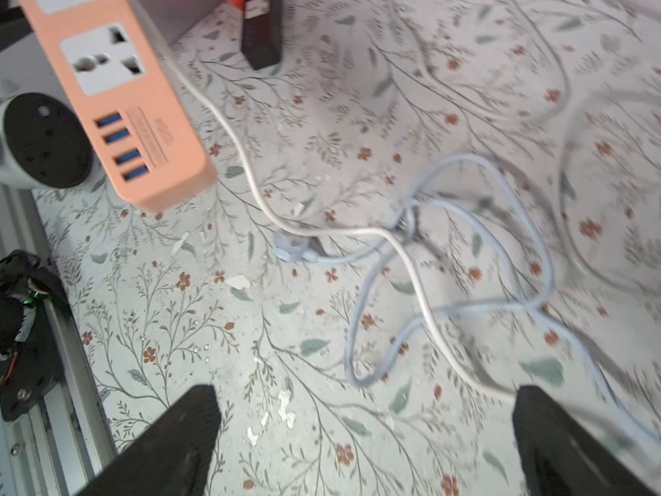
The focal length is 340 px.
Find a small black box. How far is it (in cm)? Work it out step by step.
Position in the image: (262, 8)
Edges: (243, 17), (281, 17)
Apparent size = 281 - 243 = 38 px
True size ≈ 5.5 cm
Distance from the camera = focal length * true size / apparent size = 340 * 5.5 / 38 = 49.2 cm
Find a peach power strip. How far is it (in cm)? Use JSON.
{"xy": [145, 141], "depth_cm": 18.6}
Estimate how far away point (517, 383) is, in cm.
28.7
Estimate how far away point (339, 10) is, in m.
0.50
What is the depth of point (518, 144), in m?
0.36
